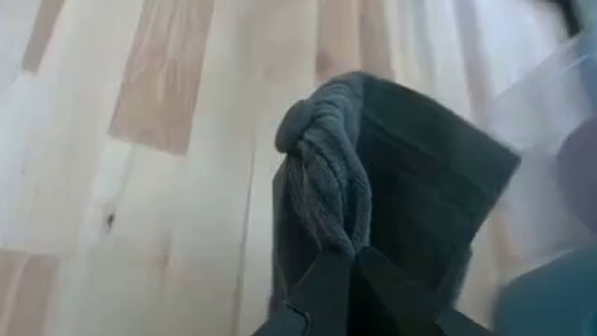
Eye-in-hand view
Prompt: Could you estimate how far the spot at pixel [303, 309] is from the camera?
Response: about 7.2 centimeters

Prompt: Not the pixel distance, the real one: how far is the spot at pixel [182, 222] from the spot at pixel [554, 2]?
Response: about 66.9 centimeters

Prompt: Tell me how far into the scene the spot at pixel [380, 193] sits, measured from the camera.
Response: about 13.3 centimeters

